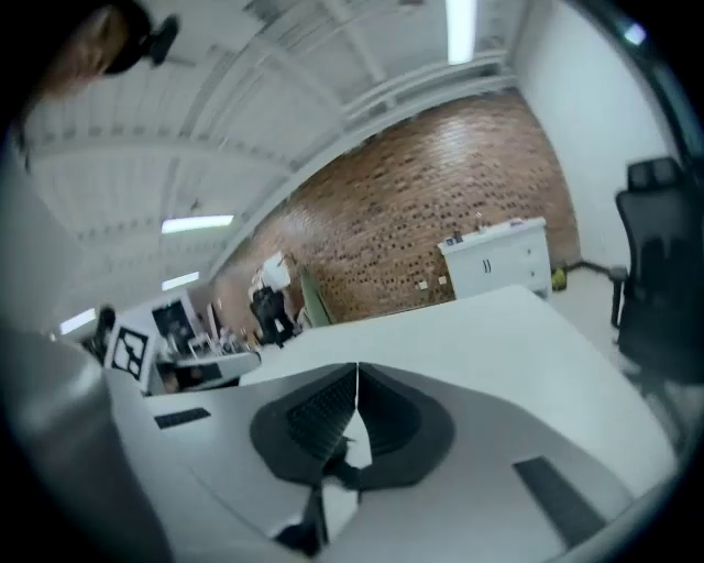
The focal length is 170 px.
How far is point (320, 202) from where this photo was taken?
232.4 centimetres

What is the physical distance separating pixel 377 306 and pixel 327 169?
212.8cm

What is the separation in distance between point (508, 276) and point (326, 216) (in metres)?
2.345

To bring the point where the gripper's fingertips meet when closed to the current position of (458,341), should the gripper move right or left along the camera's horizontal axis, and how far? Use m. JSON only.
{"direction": "right", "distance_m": 0.200}

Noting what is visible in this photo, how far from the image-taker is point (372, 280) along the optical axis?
7.584 feet

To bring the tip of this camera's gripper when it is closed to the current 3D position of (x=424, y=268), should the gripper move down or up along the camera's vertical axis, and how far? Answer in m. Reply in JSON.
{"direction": "up", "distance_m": 0.223}

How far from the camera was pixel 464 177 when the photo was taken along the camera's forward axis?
1475 millimetres

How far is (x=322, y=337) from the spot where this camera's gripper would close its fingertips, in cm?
51.5

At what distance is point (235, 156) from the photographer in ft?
4.925

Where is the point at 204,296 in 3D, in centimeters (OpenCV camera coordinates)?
(-662.9, 60.8, 584.8)

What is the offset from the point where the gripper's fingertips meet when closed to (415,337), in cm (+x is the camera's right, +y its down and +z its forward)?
(14.2, 6.9, 24.4)

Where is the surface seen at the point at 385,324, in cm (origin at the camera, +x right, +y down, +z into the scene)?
(8.8, 12.2, 46.5)

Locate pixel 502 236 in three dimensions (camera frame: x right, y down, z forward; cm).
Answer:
(127.0, -39.3, 113.2)

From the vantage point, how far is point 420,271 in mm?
1994

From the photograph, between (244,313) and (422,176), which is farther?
(244,313)

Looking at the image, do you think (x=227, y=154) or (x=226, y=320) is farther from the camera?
(x=226, y=320)

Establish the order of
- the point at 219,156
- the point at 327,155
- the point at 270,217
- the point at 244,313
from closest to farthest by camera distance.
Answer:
the point at 219,156, the point at 327,155, the point at 270,217, the point at 244,313

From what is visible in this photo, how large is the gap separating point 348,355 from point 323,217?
2.328m

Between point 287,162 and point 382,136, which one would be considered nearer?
point 382,136

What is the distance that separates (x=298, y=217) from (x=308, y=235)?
1.225 ft

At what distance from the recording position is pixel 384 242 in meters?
2.090

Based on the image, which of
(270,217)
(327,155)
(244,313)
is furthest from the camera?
(244,313)

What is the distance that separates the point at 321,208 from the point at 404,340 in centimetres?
241.6

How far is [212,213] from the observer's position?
100.15 inches

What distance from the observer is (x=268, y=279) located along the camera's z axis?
251.3cm

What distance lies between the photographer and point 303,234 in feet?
8.578

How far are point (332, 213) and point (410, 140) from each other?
141.3 cm
